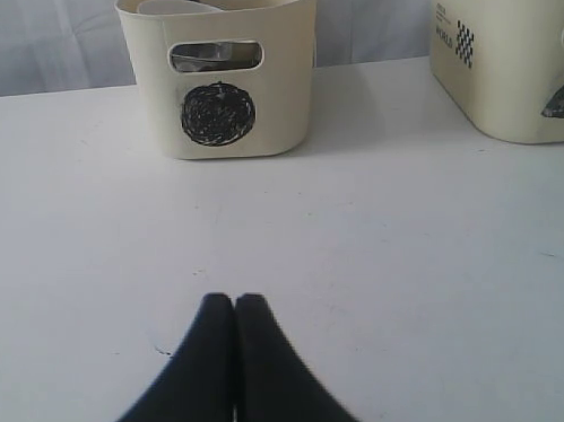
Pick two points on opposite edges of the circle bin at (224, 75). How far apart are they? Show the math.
True size ≈ 15.7 cm
Edge pixels: (131, 59), (314, 49)
Size in the image = √((314 - 131)² + (59 - 49)²) = 183 px
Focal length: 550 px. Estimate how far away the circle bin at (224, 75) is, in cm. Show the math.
Distance from the camera = focal length × true size / size in the image = 550 × 15.7 / 183 = 47.2 cm
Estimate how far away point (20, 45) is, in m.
0.759
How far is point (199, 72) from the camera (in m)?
0.471
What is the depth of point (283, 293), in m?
0.368
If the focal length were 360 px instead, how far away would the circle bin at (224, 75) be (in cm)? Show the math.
Distance from the camera = focal length × true size / size in the image = 360 × 15.7 / 183 = 30.9 cm
